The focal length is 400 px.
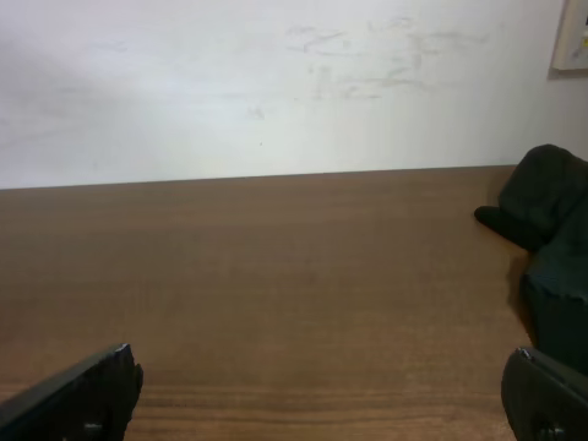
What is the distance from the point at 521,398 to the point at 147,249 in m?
0.45

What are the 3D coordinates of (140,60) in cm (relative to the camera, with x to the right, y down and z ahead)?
(-21.3, -22.3, 56.5)

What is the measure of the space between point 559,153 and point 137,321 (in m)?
0.51

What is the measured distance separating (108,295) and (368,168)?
404mm

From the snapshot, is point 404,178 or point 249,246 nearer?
point 249,246

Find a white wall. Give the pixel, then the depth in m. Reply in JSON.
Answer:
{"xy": [238, 85], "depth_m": 0.574}

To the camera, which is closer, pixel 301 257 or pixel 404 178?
pixel 301 257

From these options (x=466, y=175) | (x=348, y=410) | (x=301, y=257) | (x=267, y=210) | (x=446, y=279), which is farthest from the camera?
(x=466, y=175)

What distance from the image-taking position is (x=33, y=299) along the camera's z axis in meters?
0.41

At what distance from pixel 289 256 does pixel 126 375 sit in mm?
345

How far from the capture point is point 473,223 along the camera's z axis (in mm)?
464

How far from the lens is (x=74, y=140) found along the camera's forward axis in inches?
24.73

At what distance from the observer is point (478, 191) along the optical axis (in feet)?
1.76

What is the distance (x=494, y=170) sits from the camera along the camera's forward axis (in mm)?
588

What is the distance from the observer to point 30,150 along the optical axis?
0.64 meters

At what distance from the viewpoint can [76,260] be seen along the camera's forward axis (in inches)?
18.39

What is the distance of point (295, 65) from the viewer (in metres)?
0.56

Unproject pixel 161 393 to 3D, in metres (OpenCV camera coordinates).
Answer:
(-0.097, 0.127, 0.298)
